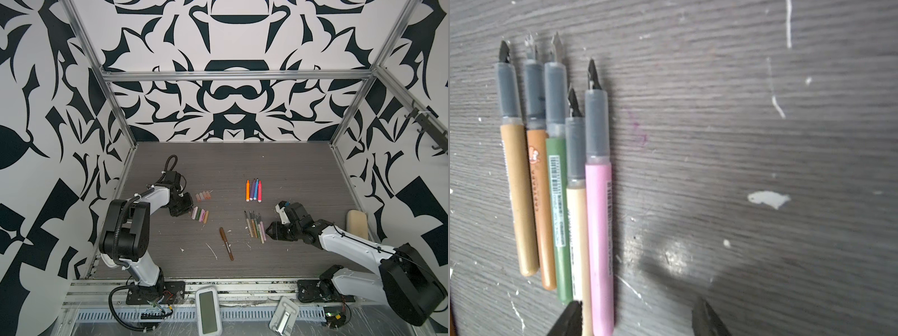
- How far left/right must the TCP travel to sit in line with the uncapped pens at pixel (561,197), in centimetres?
= left by 3.7
- To have my jaws aim straight at the uncapped pens at pixel (561,197), which way in my camera view: up or down?
= up
- Advance the TCP 7 cm along its approach direction: would it remain short of the uncapped pens at pixel (561,197)? True or false?
= False
